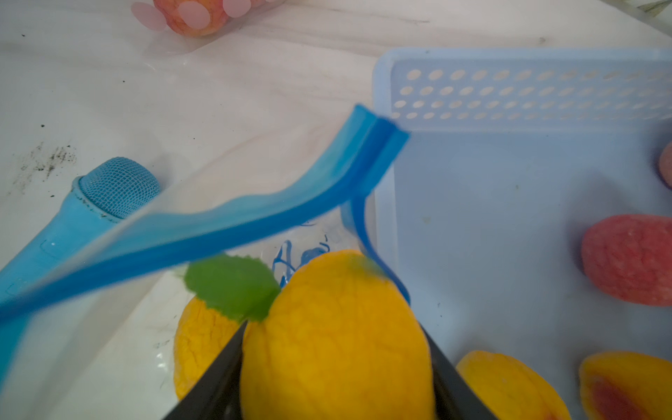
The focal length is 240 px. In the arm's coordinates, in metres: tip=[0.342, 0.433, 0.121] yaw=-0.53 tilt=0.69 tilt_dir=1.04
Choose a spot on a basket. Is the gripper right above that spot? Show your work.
Basket: pixel (509, 90)
Going straight down, the gripper lands at: (329, 335)
Gap right in the picture: about 0.124 m
Gap up in the picture: about 0.136 m
Picture right, in the arm's axes = (cos(yaw), sin(yaw)) = (cos(-0.53), sin(-0.53)) = (0.863, -0.506)
Picture up, in the arm's axes = (-sin(yaw), cos(yaw)) = (0.506, 0.863)
Move = gap right * picture right + gap up * picture up = 0.124 * (0.863, -0.506) + 0.136 * (0.506, 0.863) = (0.176, 0.055) m
New position = tip + move = (0.342, 0.433) + (0.176, 0.055) = (0.518, 0.488) m
Length of the move = sqrt(0.176^2 + 0.055^2) = 0.184 m
Lined up (within 0.02 m)? 0.184 >= 0.02, so no
